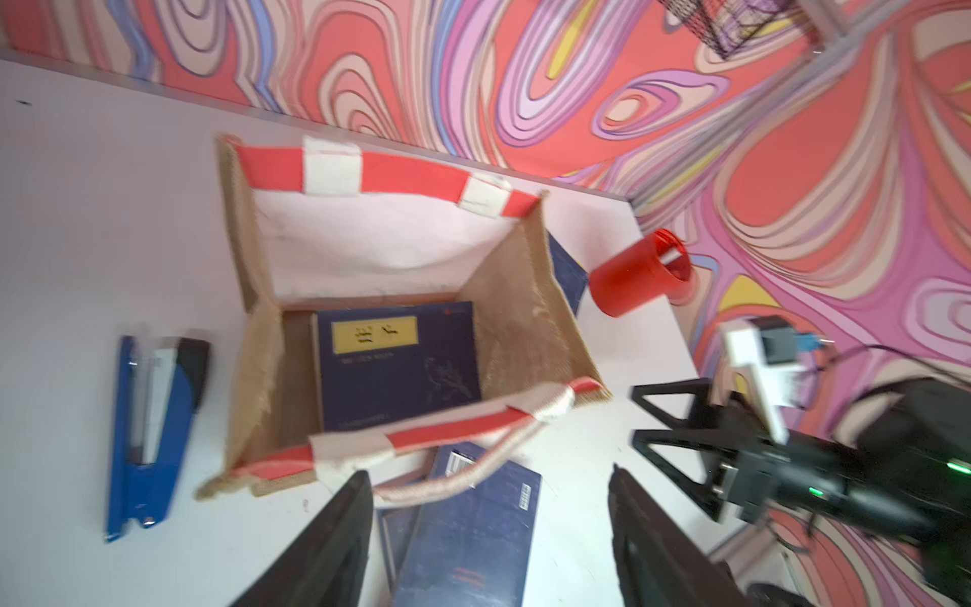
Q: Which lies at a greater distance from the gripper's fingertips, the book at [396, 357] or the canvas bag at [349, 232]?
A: book
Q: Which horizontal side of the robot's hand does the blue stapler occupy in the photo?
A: left
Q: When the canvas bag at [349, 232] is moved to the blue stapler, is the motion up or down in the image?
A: down
